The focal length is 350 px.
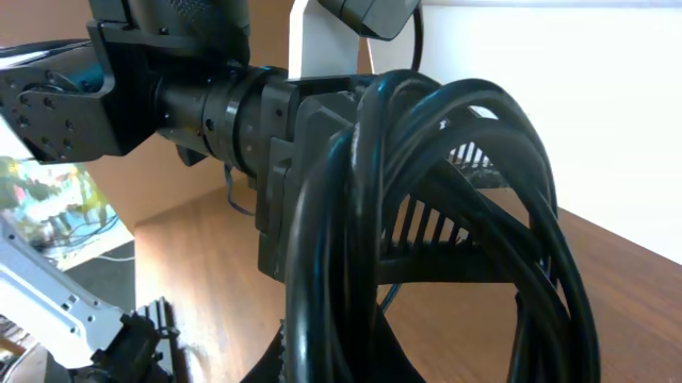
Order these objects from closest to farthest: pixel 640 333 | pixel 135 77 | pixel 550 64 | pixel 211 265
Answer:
pixel 135 77, pixel 640 333, pixel 550 64, pixel 211 265

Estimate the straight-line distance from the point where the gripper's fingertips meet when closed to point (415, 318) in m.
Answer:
0.49

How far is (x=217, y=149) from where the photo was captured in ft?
0.56

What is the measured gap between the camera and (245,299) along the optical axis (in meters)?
0.64

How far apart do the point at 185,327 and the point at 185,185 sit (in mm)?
447

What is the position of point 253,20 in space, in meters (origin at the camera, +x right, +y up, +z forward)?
(-0.213, 0.424, 0.861)

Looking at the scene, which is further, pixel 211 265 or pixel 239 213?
pixel 239 213

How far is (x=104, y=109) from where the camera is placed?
171 millimetres

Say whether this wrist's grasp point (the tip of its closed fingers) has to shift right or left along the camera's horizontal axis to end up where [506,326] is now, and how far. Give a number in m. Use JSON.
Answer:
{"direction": "right", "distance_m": 0.247}

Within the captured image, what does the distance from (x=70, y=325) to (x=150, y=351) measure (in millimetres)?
107

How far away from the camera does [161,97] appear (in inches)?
7.21

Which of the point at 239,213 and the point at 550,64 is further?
the point at 239,213

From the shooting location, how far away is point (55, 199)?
221.6 centimetres

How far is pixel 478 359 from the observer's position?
0.47m

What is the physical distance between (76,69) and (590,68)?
25.52 inches

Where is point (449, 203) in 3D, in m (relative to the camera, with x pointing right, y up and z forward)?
(0.033, -0.004, 0.101)

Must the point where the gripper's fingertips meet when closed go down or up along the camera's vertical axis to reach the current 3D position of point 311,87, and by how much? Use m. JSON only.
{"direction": "up", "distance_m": 0.079}

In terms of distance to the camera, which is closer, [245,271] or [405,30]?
[245,271]

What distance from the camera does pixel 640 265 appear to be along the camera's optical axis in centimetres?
54.2

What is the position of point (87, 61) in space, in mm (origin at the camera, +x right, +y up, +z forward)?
(-136, 70, 185)

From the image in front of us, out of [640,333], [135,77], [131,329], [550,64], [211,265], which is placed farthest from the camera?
[211,265]

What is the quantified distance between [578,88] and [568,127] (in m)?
0.07

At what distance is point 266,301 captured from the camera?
627mm

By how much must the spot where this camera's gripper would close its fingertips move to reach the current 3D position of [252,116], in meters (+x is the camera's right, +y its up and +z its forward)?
(-0.039, 0.069, 0.064)

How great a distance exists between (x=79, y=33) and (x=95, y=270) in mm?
1906

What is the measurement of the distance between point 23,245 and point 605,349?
70.1 cm

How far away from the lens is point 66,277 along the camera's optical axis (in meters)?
0.38
